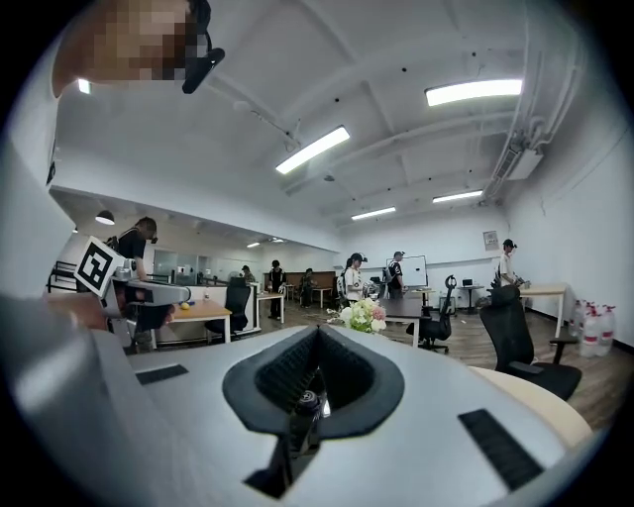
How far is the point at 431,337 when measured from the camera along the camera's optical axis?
155.7 cm

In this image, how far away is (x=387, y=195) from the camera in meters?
3.995

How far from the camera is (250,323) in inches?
110.37

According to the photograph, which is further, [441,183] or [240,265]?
[240,265]

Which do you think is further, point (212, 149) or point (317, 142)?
point (212, 149)

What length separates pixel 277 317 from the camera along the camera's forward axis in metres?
4.025

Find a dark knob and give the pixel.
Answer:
[306, 400]

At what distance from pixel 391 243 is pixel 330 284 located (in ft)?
9.677

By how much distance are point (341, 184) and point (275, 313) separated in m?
4.085

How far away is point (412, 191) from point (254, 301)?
16.212 ft

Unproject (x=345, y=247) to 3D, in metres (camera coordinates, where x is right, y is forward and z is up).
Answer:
(1.025, 5.889, 0.227)

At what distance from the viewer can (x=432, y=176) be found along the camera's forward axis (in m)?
2.971

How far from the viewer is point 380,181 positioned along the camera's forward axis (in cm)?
351.6

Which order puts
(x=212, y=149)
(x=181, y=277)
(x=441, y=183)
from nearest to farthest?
(x=212, y=149) → (x=441, y=183) → (x=181, y=277)

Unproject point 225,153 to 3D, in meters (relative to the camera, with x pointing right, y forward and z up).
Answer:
(-2.063, 2.596, 2.168)

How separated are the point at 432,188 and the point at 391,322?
12.276ft

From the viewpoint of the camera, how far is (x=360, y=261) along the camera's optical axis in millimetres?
2378

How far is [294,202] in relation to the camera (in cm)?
426.3
